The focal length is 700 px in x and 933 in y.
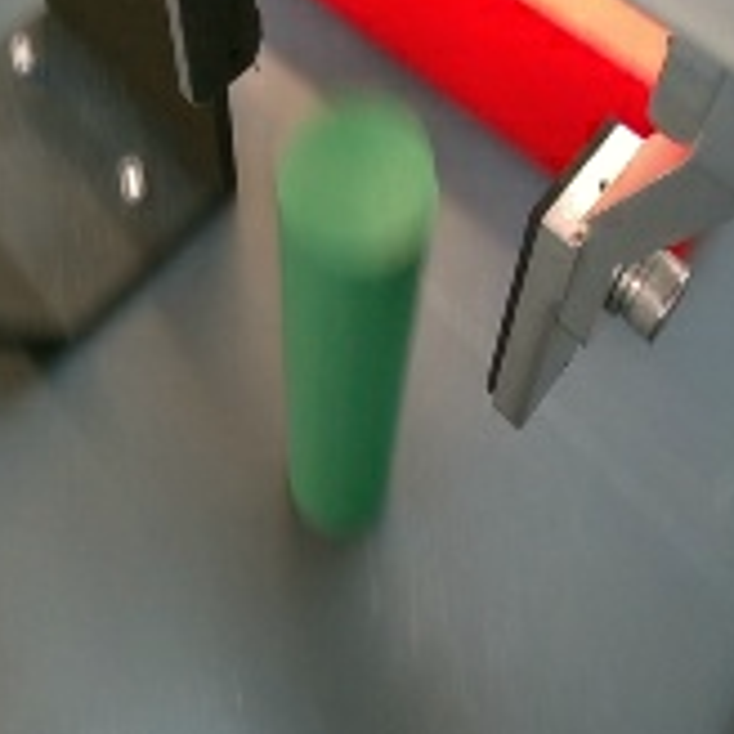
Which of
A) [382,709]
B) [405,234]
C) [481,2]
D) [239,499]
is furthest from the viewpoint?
[481,2]

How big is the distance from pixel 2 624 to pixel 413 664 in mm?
118

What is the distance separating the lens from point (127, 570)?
0.204 m

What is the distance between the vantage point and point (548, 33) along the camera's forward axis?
247 mm

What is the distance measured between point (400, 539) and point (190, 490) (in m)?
0.066

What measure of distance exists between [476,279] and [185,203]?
10.9 centimetres

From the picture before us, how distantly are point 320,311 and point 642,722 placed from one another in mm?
130

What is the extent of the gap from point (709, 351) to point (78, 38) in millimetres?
264

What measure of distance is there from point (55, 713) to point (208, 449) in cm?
7.1

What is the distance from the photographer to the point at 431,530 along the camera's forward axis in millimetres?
216

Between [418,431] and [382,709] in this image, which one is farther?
[418,431]

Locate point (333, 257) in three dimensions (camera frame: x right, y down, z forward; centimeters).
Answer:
(-0.6, -1.6, 13.1)

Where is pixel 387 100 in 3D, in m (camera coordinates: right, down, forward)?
(0.008, -0.084, 0.291)

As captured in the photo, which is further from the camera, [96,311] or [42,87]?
[42,87]

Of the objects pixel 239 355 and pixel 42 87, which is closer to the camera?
pixel 239 355

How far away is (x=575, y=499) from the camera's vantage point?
0.734 ft

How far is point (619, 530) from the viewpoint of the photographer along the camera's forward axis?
0.221 m

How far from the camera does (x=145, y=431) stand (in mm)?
222

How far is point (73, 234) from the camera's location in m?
0.244

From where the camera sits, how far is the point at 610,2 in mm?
245

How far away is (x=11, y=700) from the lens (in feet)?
0.613

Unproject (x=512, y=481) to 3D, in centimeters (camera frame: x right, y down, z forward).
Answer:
(4.6, 2.7, 22.4)

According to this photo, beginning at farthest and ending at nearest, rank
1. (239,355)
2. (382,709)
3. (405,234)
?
(239,355)
(382,709)
(405,234)
